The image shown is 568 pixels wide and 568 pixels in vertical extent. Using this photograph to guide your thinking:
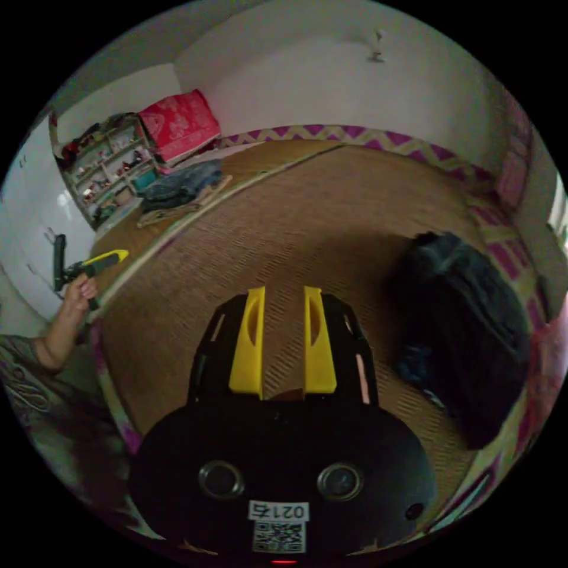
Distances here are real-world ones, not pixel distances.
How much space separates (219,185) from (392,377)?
1.06m

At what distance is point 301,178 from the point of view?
76.7 cm

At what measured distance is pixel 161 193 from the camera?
0.64 m

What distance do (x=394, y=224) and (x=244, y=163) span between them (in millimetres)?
1251

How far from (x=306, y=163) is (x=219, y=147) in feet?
8.85

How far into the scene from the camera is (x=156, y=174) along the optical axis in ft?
6.74

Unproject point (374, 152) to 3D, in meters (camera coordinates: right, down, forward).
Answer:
(0.847, -1.267, 1.108)

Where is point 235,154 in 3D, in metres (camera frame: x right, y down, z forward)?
(-0.553, -1.554, 1.520)

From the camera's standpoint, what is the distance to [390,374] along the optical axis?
21.8 cm

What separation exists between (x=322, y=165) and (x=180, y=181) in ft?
2.74

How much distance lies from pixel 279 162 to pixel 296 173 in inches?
12.26

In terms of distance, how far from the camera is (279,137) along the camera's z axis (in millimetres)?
1764

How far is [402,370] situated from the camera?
0.20 meters

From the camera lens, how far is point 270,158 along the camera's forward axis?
1.11m

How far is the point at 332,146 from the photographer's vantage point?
4.014 feet

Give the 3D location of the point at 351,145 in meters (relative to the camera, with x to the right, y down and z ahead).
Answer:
(0.707, -1.492, 1.275)

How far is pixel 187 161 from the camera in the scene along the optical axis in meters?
2.02
